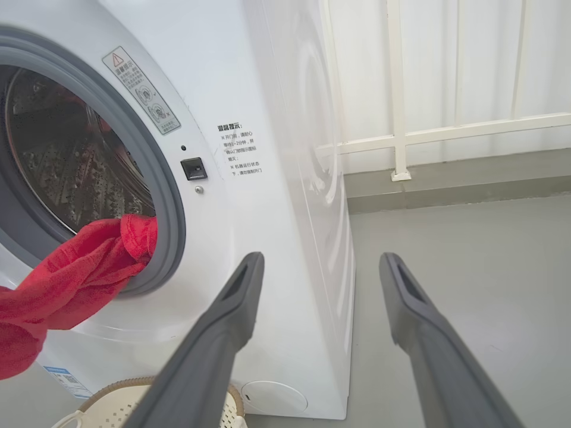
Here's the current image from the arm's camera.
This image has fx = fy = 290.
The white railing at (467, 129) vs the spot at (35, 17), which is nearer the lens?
spot at (35, 17)

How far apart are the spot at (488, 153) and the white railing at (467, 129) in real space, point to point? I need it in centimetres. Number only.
17.8

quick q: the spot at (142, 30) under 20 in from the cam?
yes

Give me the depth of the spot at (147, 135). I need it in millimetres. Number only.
294

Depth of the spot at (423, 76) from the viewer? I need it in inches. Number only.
38.4

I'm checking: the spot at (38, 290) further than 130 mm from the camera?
yes

